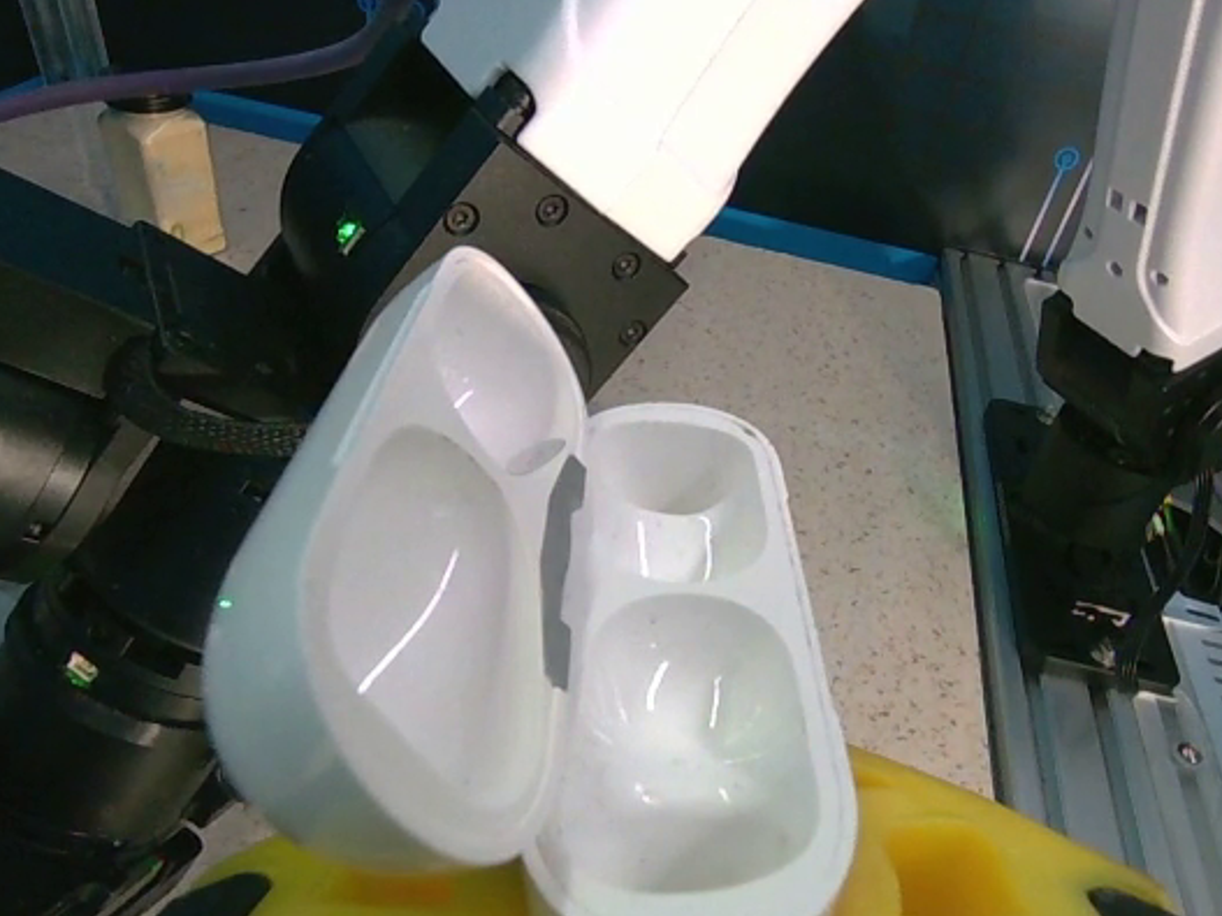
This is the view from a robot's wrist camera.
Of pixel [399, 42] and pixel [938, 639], pixel [938, 639] is lower.
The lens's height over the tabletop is 30.2 cm.
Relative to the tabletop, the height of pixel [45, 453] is 18.3 cm.
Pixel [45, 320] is 20.6 cm above the tabletop.
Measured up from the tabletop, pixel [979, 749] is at 0.0 cm.
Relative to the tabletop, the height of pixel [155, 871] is 6.5 cm.
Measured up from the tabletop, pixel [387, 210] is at 21.9 cm.
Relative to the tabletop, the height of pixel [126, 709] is 11.8 cm.
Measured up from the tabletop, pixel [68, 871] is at 8.6 cm.
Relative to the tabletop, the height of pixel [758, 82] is 24.7 cm.
